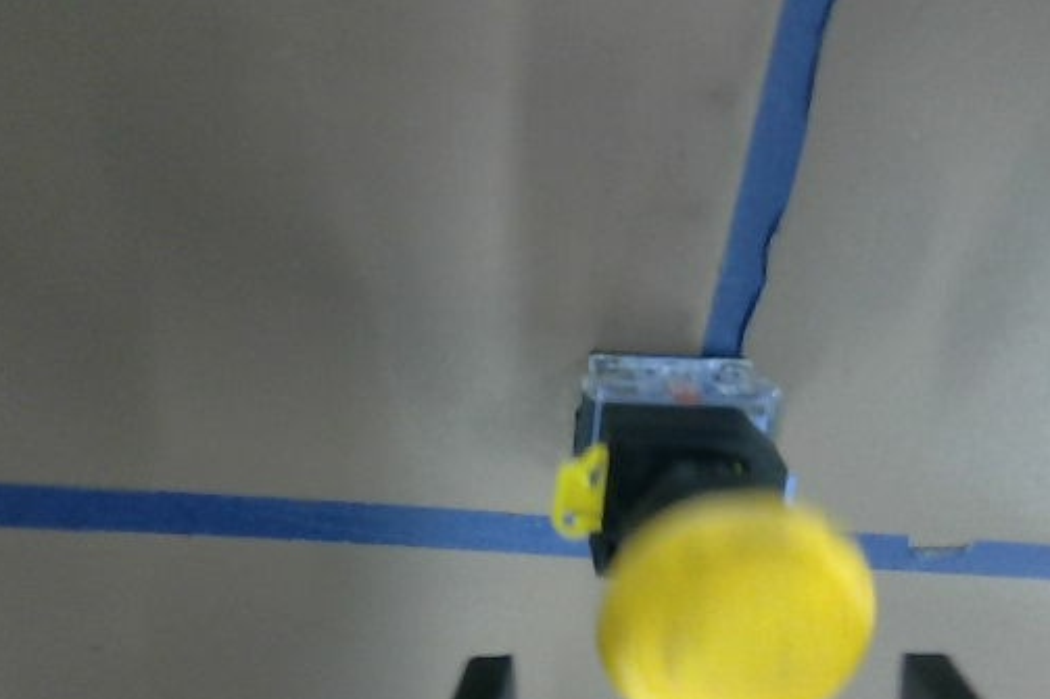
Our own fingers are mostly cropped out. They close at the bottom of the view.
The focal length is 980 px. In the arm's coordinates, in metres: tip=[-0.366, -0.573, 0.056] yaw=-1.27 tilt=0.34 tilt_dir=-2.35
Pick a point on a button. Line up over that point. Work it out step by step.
Button: pixel (731, 589)
Going straight down, the gripper lands at: (652, 514)
Error right in the picture ≈ -0.001 m
Error up in the picture ≈ 0.034 m (measured in the arm's xy plane; from this camera angle, the point appears below the landing spot)
Picture right, in the arm's axes = (cos(yaw), sin(yaw)) = (cos(-1.27), sin(-1.27)) = (0.296, -0.955)
Picture up, in the arm's axes = (-sin(yaw), cos(yaw)) = (0.955, 0.296)
Move = error right × picture right + error up × picture up = -0.001 × (0.296, -0.955) + 0.034 × (0.955, 0.296) = (0.032, 0.011) m
New position = tip + move = (-0.366, -0.573) + (0.032, 0.011) = (-0.334, -0.562) m
Distance to move = √(0.032² + 0.011²) = 0.034 m
Lined up before moving (within 0.02 m)? 0.034 ≥ 0.02, so no
